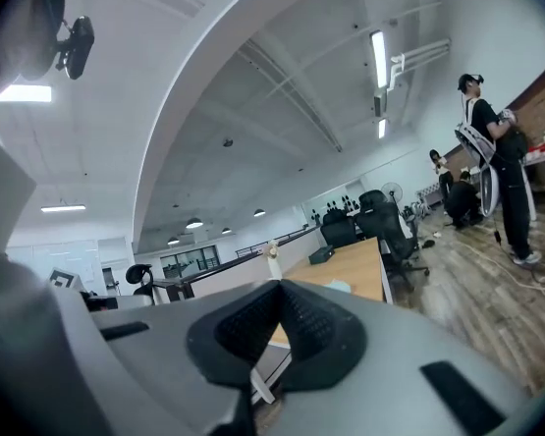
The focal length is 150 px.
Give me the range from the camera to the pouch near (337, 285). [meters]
About 0.6 m
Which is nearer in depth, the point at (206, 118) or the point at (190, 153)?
The point at (206, 118)
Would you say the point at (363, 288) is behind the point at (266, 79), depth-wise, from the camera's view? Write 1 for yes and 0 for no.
0
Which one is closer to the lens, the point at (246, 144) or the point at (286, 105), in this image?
The point at (286, 105)
